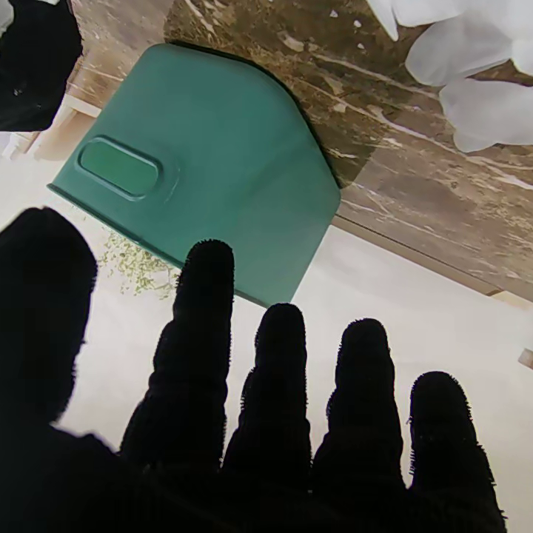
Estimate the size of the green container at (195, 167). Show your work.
Physical size ≈ 23.7 cm
Edge pixels: (109, 102), (323, 234)
Size in the image = √((323 − 109)² + (234 − 102)²) = 251 px
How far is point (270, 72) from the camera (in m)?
0.280
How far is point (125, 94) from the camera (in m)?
0.303
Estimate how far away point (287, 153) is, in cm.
30.4
